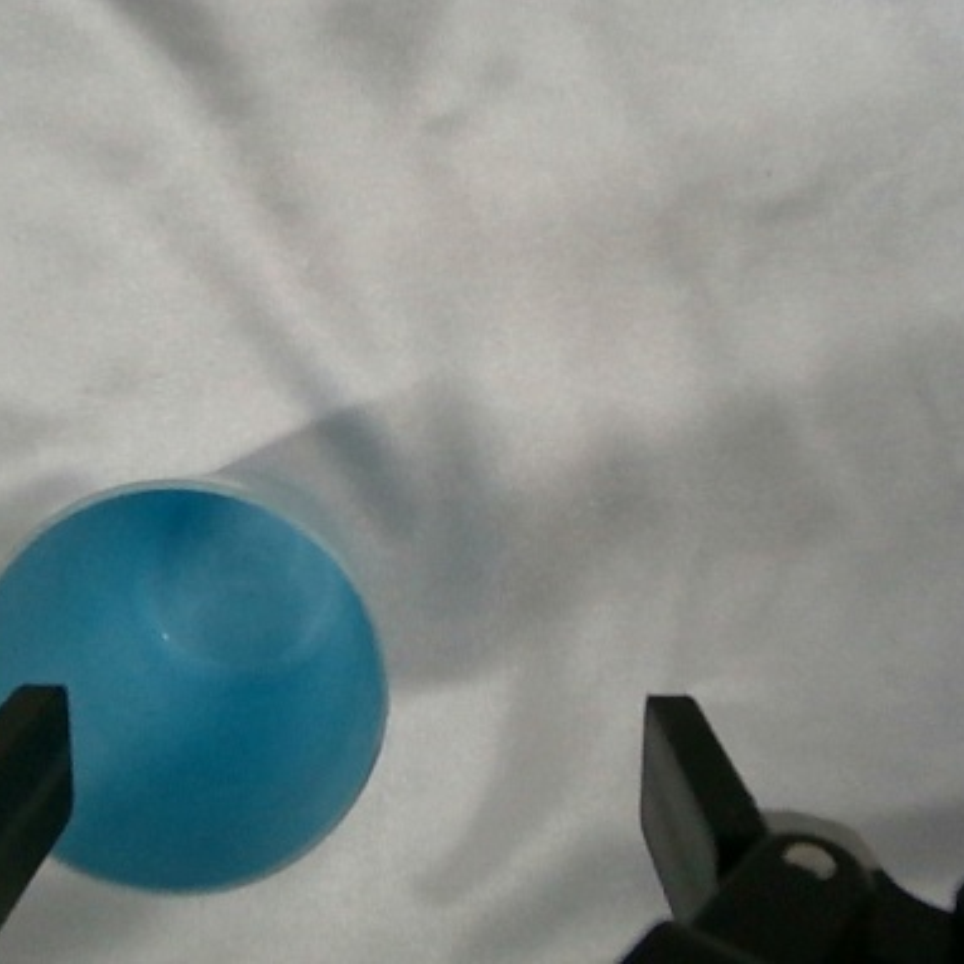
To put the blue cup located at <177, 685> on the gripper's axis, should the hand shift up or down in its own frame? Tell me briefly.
You'd move down.

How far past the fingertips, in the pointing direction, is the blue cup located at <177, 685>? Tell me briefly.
Around 80 mm to go.

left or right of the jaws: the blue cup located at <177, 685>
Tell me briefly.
Left, as far as I can tell.

